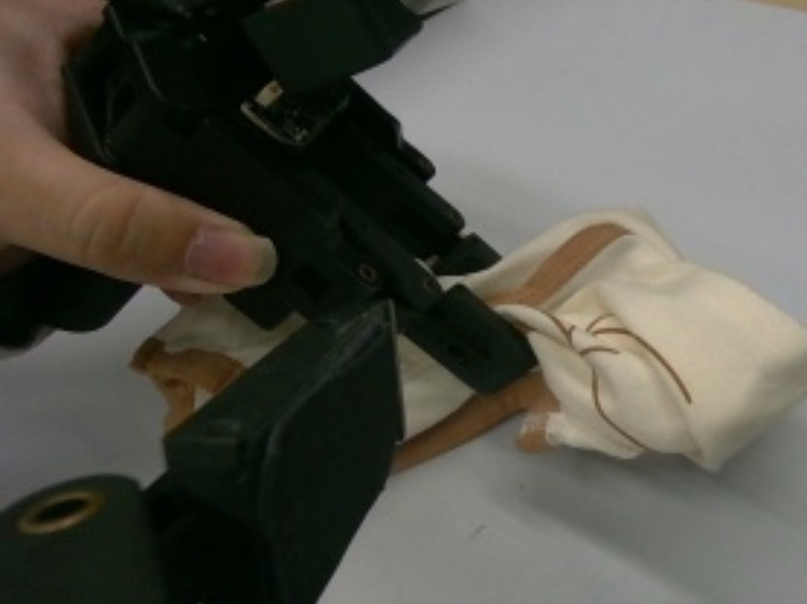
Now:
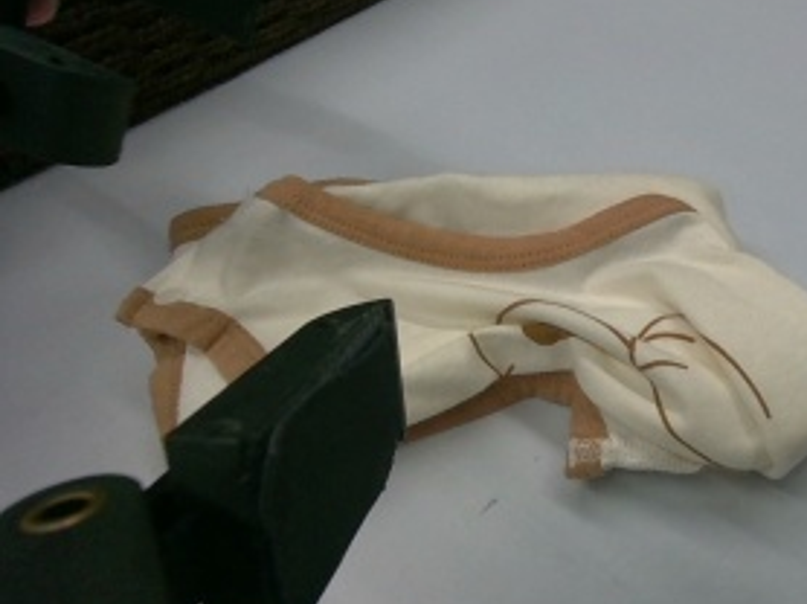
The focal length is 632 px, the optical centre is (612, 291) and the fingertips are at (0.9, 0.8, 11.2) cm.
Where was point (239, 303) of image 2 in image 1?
[244, 348]
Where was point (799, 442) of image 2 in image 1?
[724, 425]
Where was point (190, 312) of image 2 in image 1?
[198, 358]
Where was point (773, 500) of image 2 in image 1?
[714, 493]
